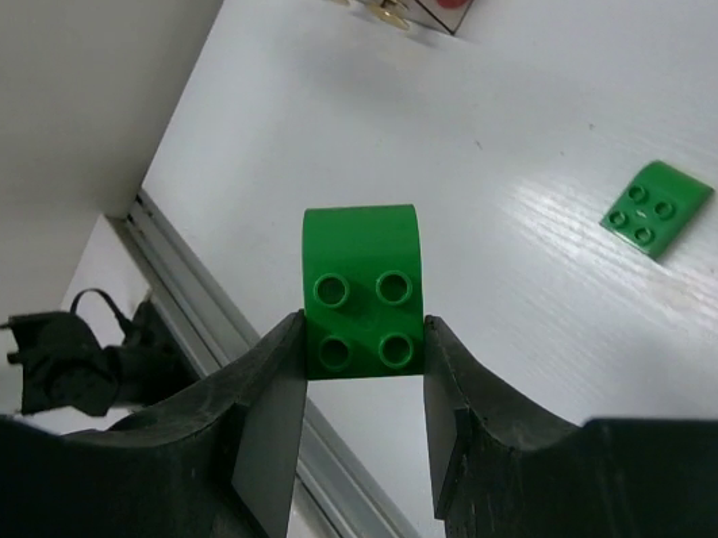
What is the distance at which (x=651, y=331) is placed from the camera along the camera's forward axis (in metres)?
0.28

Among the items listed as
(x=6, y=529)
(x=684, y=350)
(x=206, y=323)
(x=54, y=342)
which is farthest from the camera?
(x=206, y=323)

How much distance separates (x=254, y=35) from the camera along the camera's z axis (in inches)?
22.74

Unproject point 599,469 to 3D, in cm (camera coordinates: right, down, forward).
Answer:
(1.6, 1.3, 3.4)

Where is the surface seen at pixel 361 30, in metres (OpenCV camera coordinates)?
(0.003, -0.211, 0.465)

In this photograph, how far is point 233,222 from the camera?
1.797 ft

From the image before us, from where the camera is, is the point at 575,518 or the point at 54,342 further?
the point at 54,342

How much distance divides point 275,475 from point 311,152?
16.01 inches

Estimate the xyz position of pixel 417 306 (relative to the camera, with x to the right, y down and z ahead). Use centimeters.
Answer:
(1.6, 1.0, 14.2)

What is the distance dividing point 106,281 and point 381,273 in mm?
646

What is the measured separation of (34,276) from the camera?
72.5 cm

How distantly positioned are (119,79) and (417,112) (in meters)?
0.44

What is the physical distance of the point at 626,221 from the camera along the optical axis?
0.895 feet

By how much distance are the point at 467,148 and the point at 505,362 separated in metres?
0.15

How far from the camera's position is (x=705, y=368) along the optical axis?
25.6cm

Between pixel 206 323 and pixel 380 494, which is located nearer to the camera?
pixel 380 494

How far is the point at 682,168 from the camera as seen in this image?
277 mm

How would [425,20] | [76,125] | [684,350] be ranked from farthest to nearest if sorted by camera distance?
[76,125] > [425,20] > [684,350]

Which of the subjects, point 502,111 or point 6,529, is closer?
point 6,529

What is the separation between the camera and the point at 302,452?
437mm

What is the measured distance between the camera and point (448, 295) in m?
0.36

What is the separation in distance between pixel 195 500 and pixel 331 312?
3.27 inches

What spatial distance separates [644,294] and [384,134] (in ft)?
0.77
